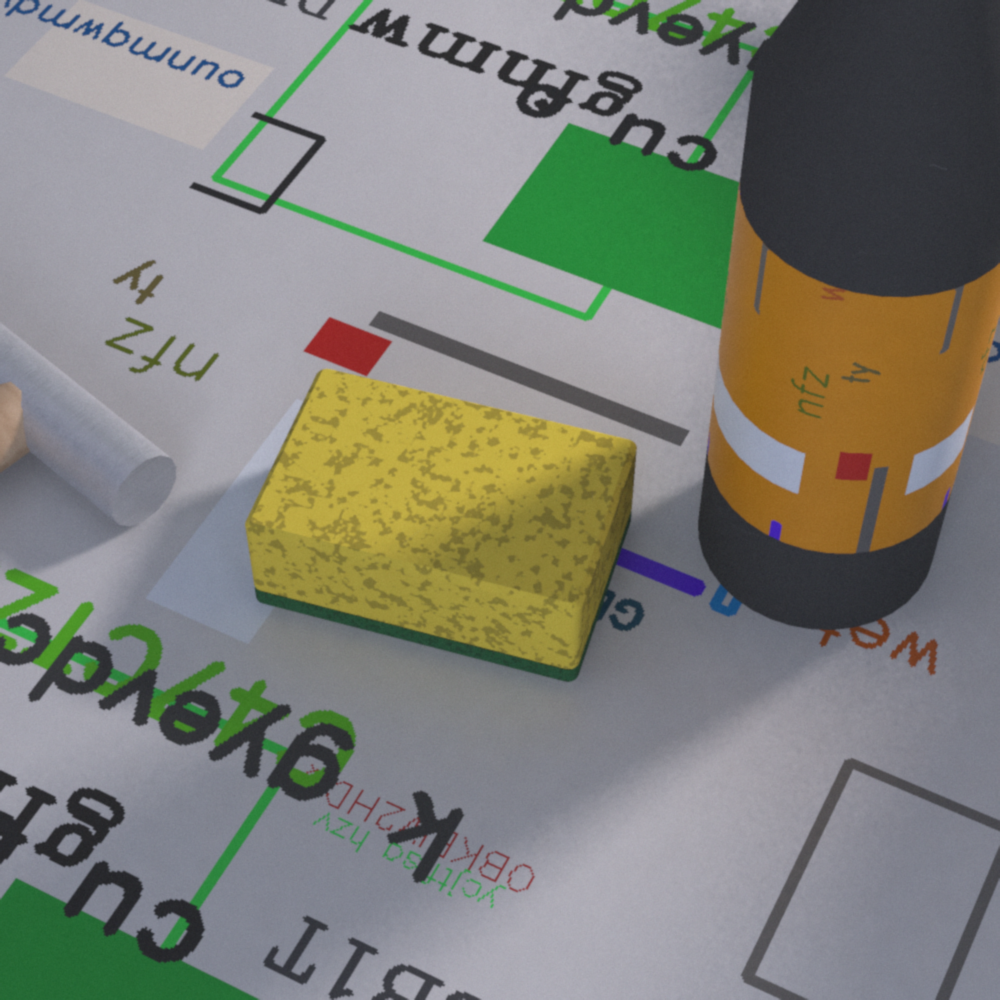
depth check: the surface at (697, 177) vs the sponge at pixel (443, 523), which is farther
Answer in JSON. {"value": "surface at (697, 177)"}
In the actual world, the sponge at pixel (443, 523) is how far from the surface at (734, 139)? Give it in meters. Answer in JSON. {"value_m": 0.241}
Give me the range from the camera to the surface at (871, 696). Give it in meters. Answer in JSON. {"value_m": 0.650}
